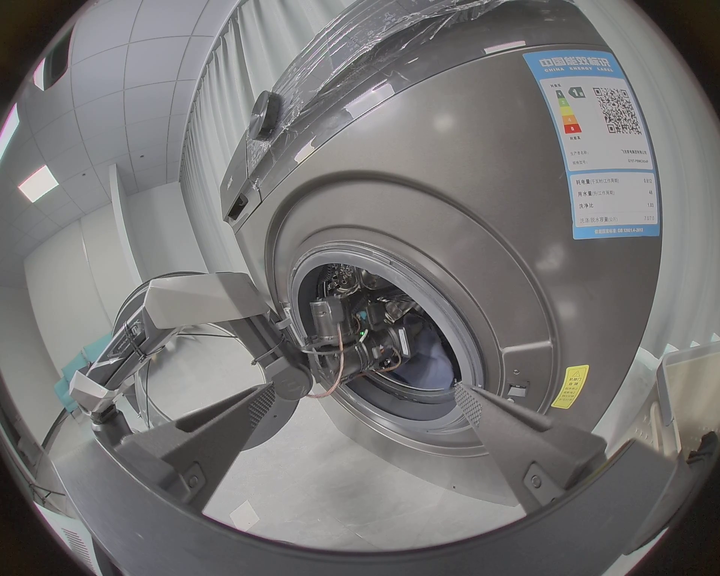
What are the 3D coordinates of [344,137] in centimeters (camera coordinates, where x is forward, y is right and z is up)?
(13.2, -1.3, 12.0)

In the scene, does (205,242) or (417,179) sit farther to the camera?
(205,242)

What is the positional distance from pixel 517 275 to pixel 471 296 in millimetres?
39

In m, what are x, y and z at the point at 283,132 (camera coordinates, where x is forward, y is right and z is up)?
(0.156, -0.078, 0.156)

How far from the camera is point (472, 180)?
0.10 m

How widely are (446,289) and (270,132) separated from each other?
0.781 feet

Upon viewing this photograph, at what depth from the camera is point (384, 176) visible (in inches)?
5.24

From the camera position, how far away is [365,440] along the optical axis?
0.46 meters

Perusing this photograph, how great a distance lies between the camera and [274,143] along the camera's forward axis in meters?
0.17

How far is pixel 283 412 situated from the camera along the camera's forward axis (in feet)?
1.27

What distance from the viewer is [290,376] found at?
23.7cm

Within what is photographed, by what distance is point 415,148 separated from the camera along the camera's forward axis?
0.356 ft

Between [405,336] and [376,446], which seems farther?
[376,446]

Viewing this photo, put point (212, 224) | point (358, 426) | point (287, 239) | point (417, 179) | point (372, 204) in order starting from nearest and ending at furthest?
point (417, 179) < point (372, 204) < point (287, 239) < point (358, 426) < point (212, 224)

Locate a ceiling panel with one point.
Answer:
(36,181)

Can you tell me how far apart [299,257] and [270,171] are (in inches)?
4.69

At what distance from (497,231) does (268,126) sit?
0.23 m

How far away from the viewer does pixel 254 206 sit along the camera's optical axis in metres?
0.27
